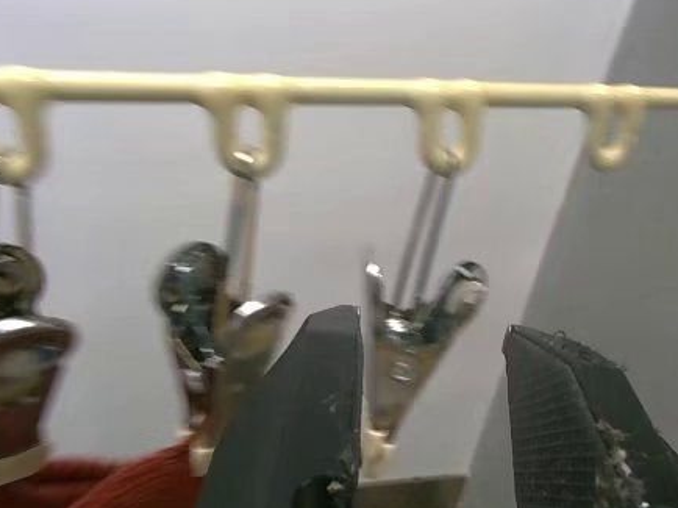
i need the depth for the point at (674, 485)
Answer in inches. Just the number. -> 2.5
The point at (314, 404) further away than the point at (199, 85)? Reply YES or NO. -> NO.
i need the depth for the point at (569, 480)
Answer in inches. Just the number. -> 2.7
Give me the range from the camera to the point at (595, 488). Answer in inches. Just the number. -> 2.5
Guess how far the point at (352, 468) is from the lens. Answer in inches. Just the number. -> 2.6
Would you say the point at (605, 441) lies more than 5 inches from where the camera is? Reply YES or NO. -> NO.
